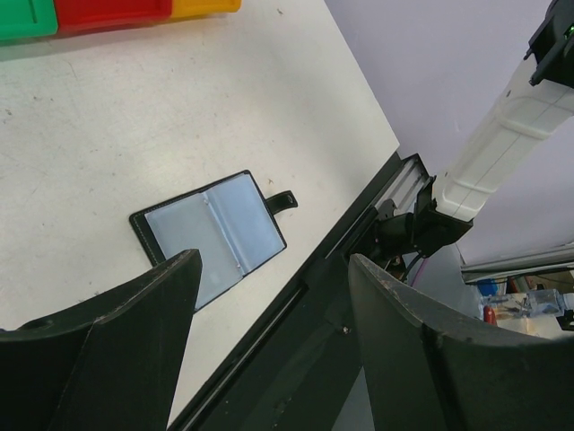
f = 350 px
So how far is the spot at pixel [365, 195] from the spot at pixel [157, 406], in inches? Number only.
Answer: 21.0
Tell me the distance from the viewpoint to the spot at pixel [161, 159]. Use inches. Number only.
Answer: 13.4
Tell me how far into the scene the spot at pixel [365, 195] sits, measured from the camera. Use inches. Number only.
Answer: 23.5
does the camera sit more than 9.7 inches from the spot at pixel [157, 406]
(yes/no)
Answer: No
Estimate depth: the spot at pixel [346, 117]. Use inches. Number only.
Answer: 24.6
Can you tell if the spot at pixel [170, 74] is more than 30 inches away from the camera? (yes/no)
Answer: No
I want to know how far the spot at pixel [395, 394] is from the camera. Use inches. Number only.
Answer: 3.4
